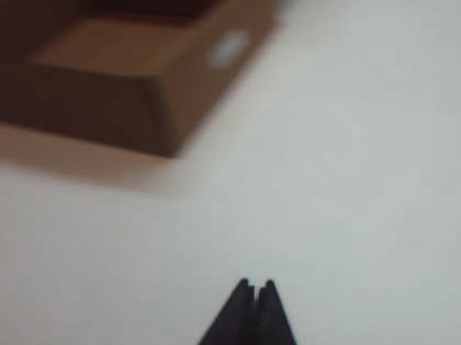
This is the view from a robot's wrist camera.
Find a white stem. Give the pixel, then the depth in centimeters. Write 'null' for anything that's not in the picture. null
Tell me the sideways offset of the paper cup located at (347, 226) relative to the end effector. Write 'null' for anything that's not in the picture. null
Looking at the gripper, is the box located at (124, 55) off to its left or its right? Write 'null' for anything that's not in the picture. The answer is left.
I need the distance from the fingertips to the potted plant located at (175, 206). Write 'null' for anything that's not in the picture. null
